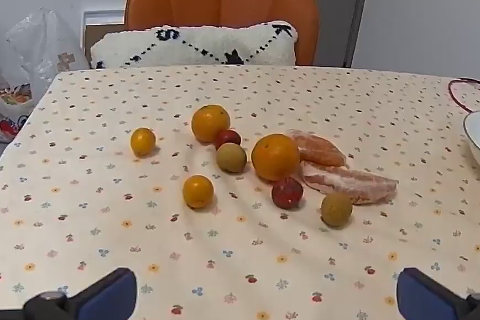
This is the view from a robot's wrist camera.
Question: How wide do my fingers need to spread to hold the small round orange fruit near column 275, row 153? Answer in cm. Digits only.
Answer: 4.1

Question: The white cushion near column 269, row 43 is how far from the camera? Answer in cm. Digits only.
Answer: 93.6

